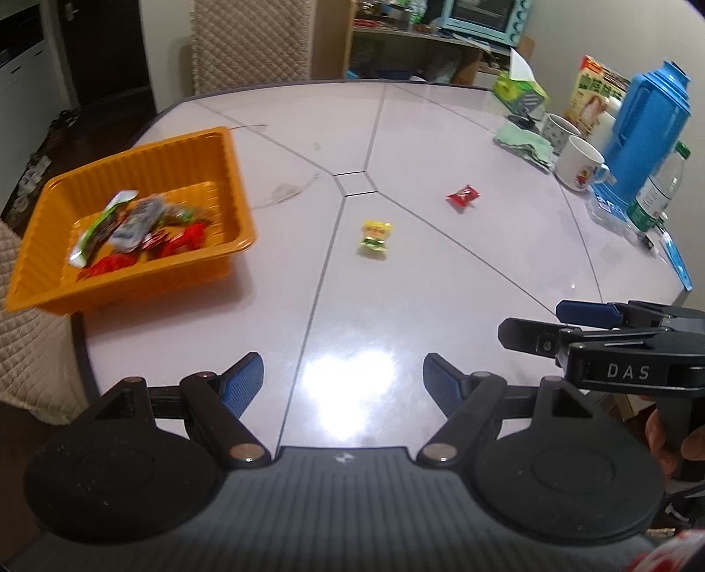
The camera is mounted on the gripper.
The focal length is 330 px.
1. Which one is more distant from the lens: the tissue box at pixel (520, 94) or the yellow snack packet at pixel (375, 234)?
the tissue box
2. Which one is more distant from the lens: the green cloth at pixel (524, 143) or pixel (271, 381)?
the green cloth at pixel (524, 143)
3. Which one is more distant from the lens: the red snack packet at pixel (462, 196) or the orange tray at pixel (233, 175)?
the red snack packet
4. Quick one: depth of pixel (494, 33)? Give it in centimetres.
103.8 cm
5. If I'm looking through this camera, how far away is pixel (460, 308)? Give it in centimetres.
32.7 cm
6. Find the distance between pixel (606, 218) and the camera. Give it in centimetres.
44.6 cm
